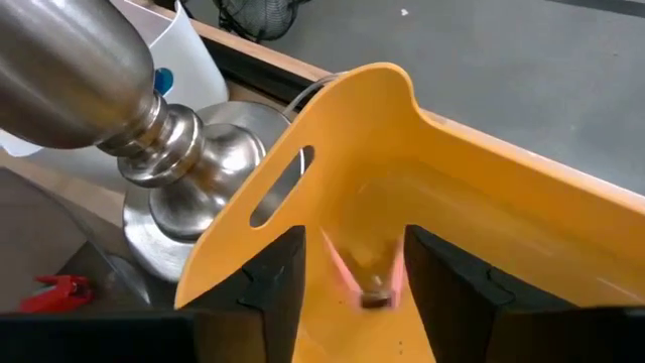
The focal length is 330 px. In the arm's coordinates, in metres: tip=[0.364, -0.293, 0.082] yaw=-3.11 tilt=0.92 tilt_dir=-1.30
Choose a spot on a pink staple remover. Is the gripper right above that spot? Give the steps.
Pink staple remover: pixel (376, 299)
Spot straight below the gripper: (391, 287)
Error right in the picture: about -0.009 m
Error up in the picture: about -0.007 m
Picture right, in the arm's axes = (cos(yaw), sin(yaw)) = (cos(-3.11), sin(-3.11)) = (-1.000, -0.032)
Picture up, in the arm's axes = (-sin(yaw), cos(yaw)) = (0.032, -1.000)
Move = error right * picture right + error up * picture up = -0.009 * (-1.000, -0.032) + (-0.007) * (0.032, -1.000) = (0.009, 0.007) m
Target = tip + move = (0.364, -0.293) + (0.009, 0.007) = (0.373, -0.286) m
Distance to move = sqrt(0.009^2 + 0.007^2) = 0.011 m
Lined up (within 0.02 m)? 0.011 < 0.02, so yes
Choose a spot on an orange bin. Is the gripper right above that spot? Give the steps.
Orange bin: pixel (484, 232)
Spot straight below the gripper: (391, 287)
Error right in the picture: about 0.052 m
Error up in the picture: about 0.025 m
Picture right, in the arm's axes = (cos(yaw), sin(yaw)) = (cos(-3.11), sin(-3.11)) = (-1.000, -0.032)
Picture up, in the arm's axes = (-sin(yaw), cos(yaw)) = (0.032, -1.000)
Move = error right * picture right + error up * picture up = 0.052 * (-1.000, -0.032) + 0.025 * (0.032, -1.000) = (-0.051, -0.027) m
Target = tip + move = (0.364, -0.293) + (-0.051, -0.027) = (0.313, -0.320) m
Distance to move = sqrt((-0.051)^2 + (-0.027)^2) = 0.058 m
Lined up (within 0.02 m)? 0.058 >= 0.02, so no
